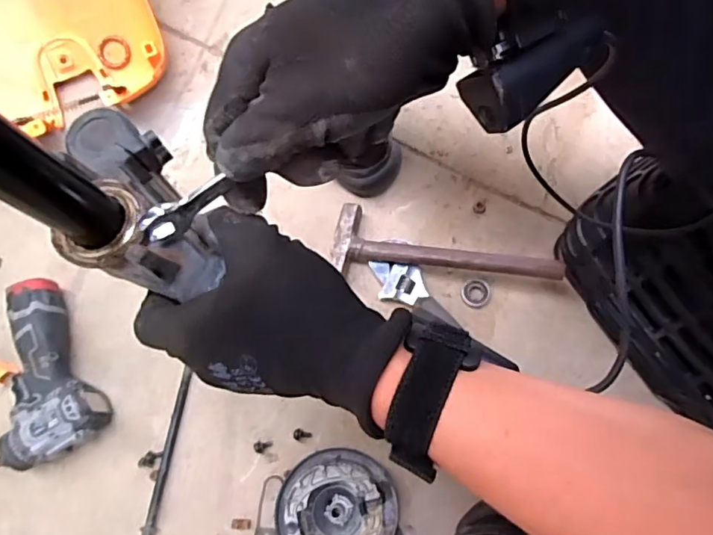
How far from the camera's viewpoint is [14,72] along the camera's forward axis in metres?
0.776

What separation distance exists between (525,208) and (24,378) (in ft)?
2.058

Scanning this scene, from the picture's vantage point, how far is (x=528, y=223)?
0.678m

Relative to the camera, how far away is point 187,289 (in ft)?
0.959

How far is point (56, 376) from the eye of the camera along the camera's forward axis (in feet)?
2.092

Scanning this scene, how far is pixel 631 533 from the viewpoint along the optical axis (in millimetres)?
180

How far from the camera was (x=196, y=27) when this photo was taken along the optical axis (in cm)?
82.1

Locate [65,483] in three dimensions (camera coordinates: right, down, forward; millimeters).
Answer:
(-325, 243, 628)

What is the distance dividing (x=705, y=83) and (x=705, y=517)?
27.7 centimetres

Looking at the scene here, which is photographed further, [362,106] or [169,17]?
[169,17]

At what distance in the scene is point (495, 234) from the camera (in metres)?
0.684

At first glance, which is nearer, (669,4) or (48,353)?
(669,4)

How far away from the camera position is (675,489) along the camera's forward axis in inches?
7.18

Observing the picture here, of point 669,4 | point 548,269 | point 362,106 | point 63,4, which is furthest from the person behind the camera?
point 63,4

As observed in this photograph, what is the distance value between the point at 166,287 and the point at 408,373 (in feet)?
0.464

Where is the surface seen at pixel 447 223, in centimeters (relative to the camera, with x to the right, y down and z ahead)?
(12.1, -5.8, 69.4)

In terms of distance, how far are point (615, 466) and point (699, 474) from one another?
0.029 m

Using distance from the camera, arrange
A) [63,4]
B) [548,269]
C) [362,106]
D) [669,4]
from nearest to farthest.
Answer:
[362,106]
[669,4]
[548,269]
[63,4]

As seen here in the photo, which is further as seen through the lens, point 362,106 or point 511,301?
point 511,301

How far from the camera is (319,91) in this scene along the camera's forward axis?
20.1cm

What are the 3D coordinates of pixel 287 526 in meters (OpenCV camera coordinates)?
(-0.068, 0.261, 0.546)

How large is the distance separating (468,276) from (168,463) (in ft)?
1.367

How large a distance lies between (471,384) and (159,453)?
1.701ft
